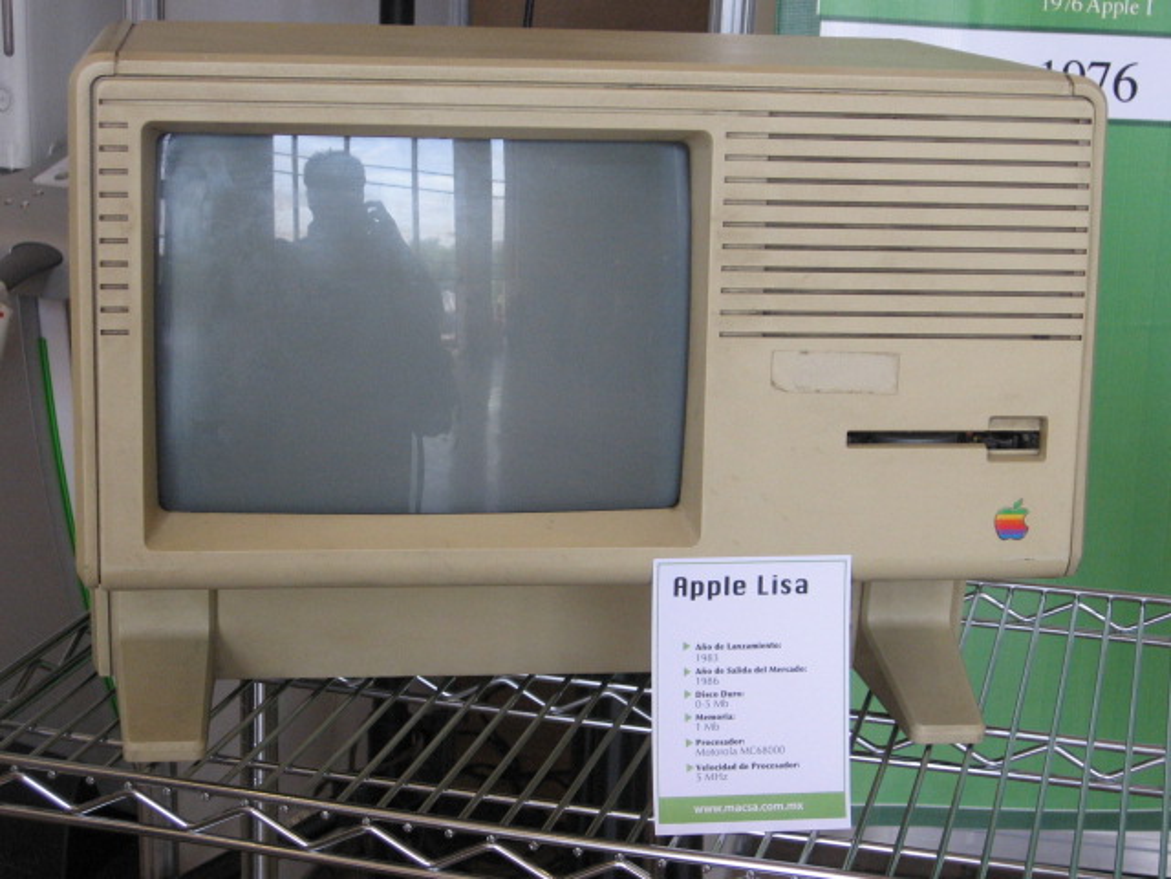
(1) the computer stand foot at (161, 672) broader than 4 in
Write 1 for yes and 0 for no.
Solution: 0
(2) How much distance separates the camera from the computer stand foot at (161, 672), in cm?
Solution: 101.1
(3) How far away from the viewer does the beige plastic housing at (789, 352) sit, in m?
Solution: 0.968
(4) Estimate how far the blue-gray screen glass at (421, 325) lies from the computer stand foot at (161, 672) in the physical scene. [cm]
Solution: 20.9
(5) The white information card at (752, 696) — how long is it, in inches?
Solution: 4.9
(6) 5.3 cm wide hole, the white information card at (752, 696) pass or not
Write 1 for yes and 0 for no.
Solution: 0
